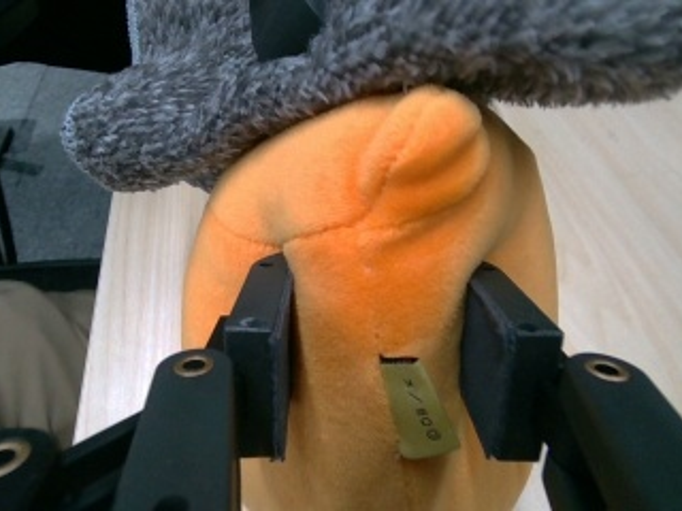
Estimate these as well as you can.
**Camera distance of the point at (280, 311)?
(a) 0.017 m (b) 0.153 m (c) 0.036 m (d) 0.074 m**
(d) 0.074 m

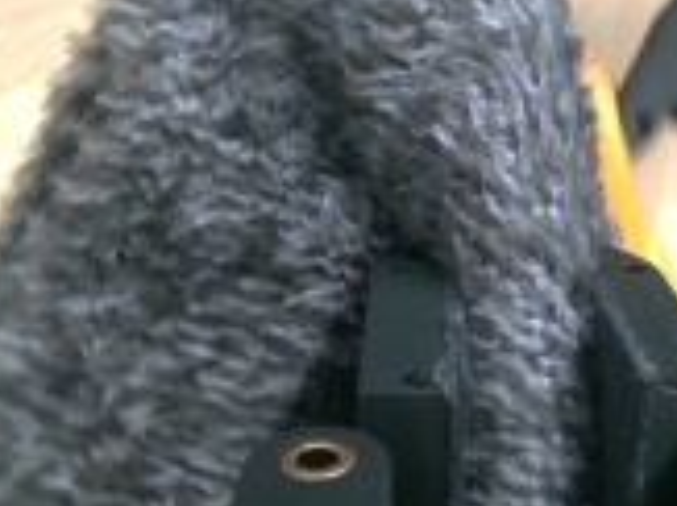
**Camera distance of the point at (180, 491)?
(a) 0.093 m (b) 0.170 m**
(a) 0.093 m

